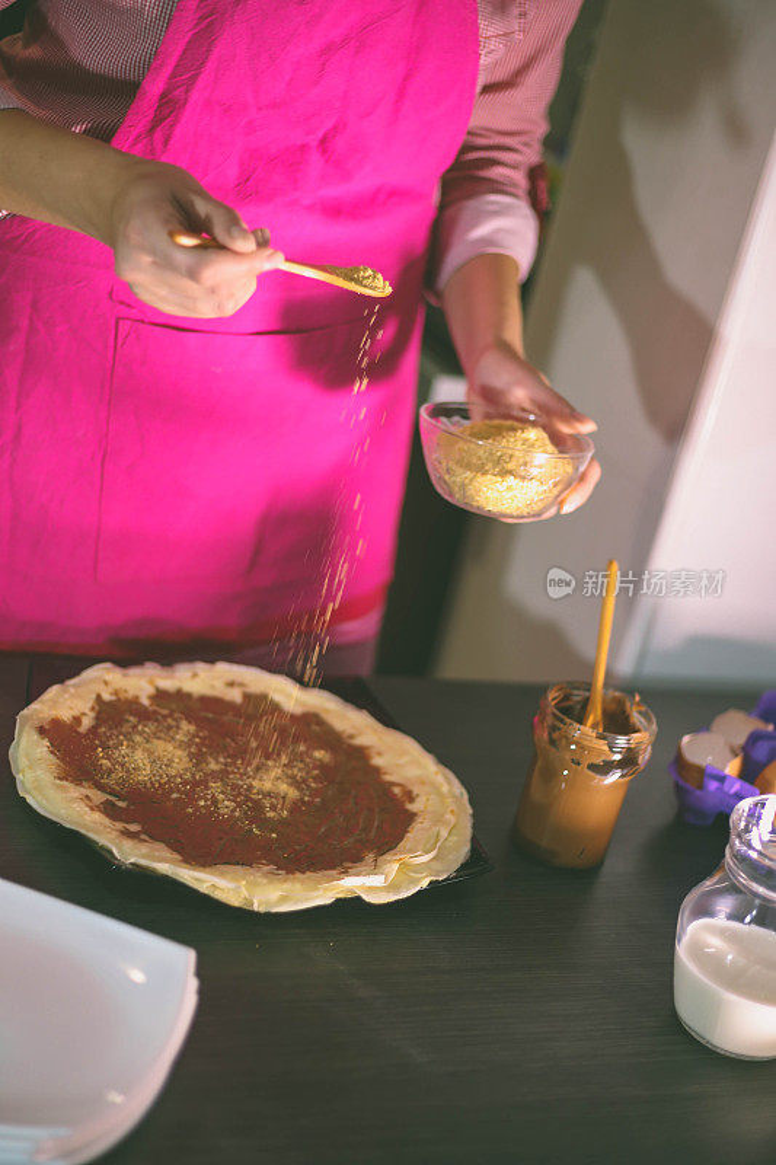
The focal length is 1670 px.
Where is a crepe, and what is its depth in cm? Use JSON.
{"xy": [242, 785], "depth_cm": 95.7}
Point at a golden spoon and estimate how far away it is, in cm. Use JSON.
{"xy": [312, 271], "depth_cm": 90.8}
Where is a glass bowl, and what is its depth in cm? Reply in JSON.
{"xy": [500, 465], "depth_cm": 102.0}
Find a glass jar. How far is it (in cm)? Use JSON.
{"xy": [580, 773], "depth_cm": 93.7}
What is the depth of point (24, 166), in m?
0.953
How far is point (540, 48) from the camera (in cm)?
116.9
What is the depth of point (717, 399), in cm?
123.4
